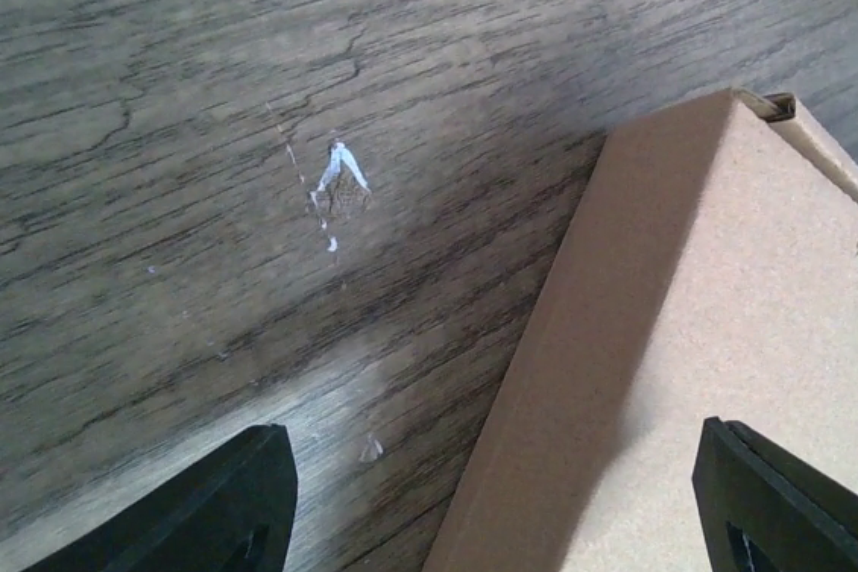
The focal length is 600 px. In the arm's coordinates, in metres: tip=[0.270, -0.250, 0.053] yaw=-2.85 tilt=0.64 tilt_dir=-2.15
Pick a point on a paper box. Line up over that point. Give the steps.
Paper box: pixel (737, 278)
Going straight down, the gripper lands at: (394, 386)
Offset right in the picture ~ 0.050 m
Offset up in the picture ~ 0.026 m
Picture right, in the arm's axes = (cos(yaw), sin(yaw)) = (cos(-2.85), sin(-2.85)) = (-0.958, -0.287)
Picture up, in the arm's axes = (-sin(yaw), cos(yaw)) = (0.287, -0.958)
Move = offset right * picture right + offset up * picture up = 0.050 * (-0.958, -0.287) + 0.026 * (0.287, -0.958) = (-0.040, -0.039) m
Goal = tip + move = (0.270, -0.250) + (-0.040, -0.039) = (0.230, -0.289) m
Distance to move = sqrt((-0.040)**2 + (-0.039)**2) = 0.056 m
Lined up already (within 0.02 m)? 0.056 >= 0.02, so no
